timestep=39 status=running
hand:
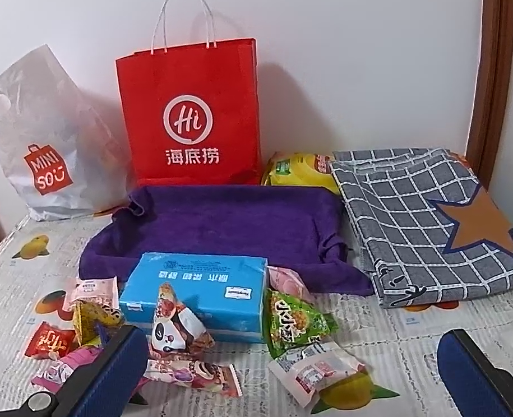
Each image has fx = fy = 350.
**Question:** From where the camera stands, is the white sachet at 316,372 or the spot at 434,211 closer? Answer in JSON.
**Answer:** {"result": "white sachet at 316,372"}

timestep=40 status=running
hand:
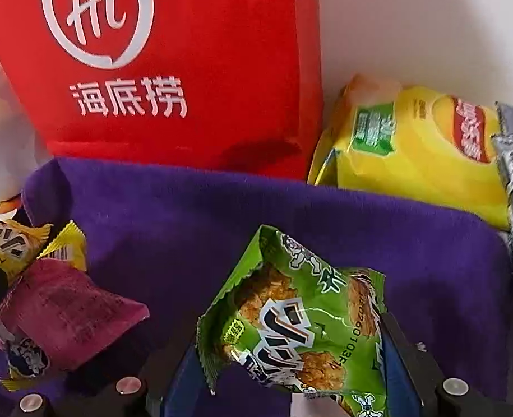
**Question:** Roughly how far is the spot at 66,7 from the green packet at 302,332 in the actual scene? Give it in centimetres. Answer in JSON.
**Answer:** {"result_cm": 20.6}

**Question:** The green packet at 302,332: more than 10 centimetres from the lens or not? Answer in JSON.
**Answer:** {"result": false}

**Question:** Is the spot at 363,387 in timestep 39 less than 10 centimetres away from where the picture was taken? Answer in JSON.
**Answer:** {"result": false}

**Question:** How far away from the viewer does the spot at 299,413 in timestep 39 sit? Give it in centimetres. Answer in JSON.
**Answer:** {"result_cm": 27.3}

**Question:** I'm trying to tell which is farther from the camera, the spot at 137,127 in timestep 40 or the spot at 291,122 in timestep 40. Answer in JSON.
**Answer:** {"result": "spot at 137,127 in timestep 40"}

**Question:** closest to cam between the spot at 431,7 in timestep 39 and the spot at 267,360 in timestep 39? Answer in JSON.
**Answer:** {"result": "spot at 267,360 in timestep 39"}

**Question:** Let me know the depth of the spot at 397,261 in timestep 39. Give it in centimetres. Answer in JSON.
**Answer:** {"result_cm": 39.5}

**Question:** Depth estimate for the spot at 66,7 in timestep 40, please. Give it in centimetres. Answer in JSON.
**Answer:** {"result_cm": 15.3}

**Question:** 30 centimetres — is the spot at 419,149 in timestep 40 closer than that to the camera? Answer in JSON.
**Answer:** {"result": true}

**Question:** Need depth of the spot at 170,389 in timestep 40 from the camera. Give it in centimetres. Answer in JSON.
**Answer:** {"result_cm": 7.4}

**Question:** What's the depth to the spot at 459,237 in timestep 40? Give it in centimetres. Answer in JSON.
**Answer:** {"result_cm": 17.0}

